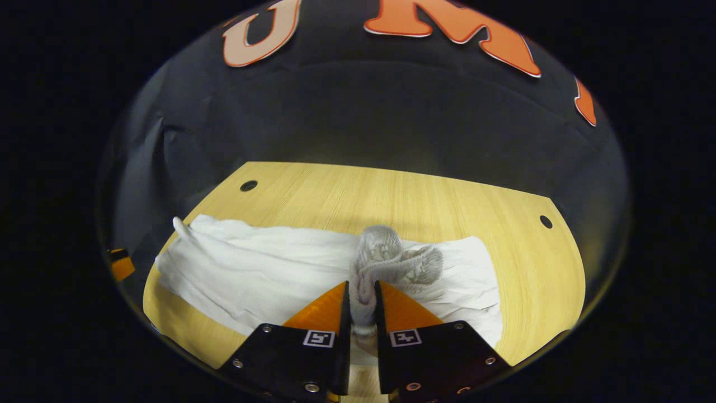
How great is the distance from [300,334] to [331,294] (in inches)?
2.11

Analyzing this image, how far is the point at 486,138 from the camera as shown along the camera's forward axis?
1.110ft

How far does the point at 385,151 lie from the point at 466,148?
0.722 ft

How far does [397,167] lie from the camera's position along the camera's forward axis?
0.50 m

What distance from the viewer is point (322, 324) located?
7.6cm

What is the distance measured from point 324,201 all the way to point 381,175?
0.605 feet

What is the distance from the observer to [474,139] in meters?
0.35

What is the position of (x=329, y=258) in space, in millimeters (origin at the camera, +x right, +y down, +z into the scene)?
(-41, 81, 230)

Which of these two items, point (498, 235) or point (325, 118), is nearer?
point (498, 235)

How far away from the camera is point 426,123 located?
0.36 meters

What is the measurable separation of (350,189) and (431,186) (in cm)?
21.4

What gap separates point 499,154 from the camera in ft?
1.19

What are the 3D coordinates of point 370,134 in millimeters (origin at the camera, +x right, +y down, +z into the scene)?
(27, -205, 422)

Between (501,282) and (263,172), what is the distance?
72.3 centimetres

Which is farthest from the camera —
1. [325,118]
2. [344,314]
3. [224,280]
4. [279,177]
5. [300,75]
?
[279,177]

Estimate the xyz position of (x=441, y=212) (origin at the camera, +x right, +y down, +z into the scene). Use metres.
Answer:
(0.182, 0.018, 0.366)

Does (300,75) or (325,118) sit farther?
(325,118)

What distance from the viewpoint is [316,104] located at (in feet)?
1.19

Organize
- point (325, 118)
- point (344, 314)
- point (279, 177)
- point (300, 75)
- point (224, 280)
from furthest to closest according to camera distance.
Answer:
point (279, 177), point (325, 118), point (300, 75), point (224, 280), point (344, 314)

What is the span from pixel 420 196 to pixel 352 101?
0.30 metres

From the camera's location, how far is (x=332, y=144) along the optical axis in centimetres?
47.2

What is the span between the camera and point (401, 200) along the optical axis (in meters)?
0.41

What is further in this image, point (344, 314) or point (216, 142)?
point (216, 142)
